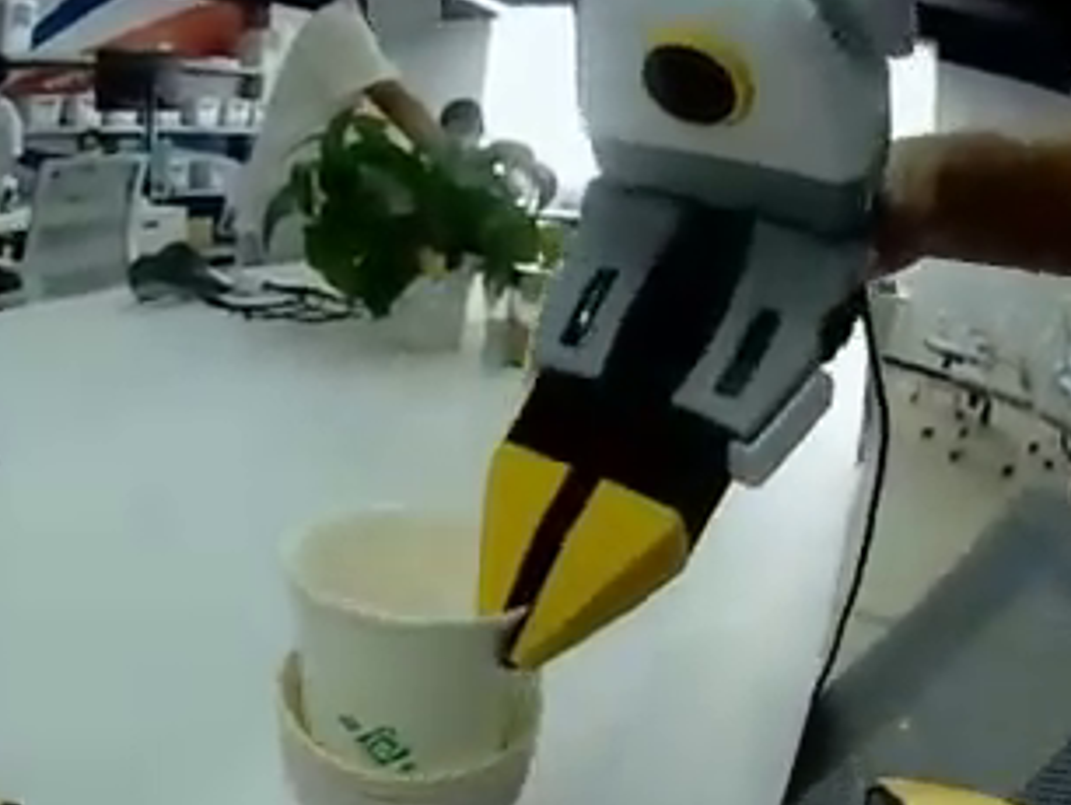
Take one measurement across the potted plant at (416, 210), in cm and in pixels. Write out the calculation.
Actual span ≈ 23.2 cm
Opposite edges: (348, 297), (463, 151)
Span in the image = √((463 − 348)² + (297 − 151)²) = 186 px
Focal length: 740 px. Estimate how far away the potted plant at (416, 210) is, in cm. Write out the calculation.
Distance from the camera = focal length × actual span ÷ span in the image = 740 × 23.2 ÷ 186 = 92.3 cm
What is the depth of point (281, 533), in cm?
48.4
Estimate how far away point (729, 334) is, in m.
0.17
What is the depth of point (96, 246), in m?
2.32
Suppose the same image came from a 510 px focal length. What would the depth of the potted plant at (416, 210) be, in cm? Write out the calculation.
Distance from the camera = focal length × actual span ÷ span in the image = 510 × 23.2 ÷ 186 = 63.6 cm
